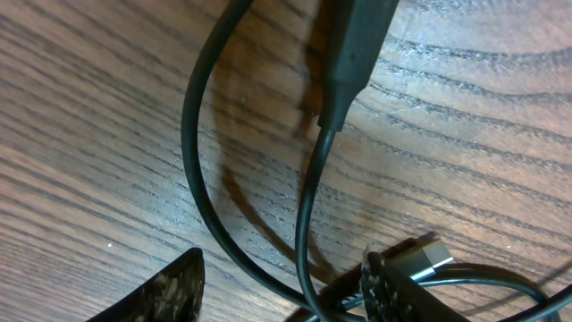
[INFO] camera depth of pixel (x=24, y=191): 10.1 centimetres
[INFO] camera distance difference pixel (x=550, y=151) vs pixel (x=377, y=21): 2.2 centimetres
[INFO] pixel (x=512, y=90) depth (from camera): 8.3 centimetres
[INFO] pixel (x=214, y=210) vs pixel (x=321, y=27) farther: pixel (x=214, y=210)
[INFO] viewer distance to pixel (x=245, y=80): 8.3 centimetres
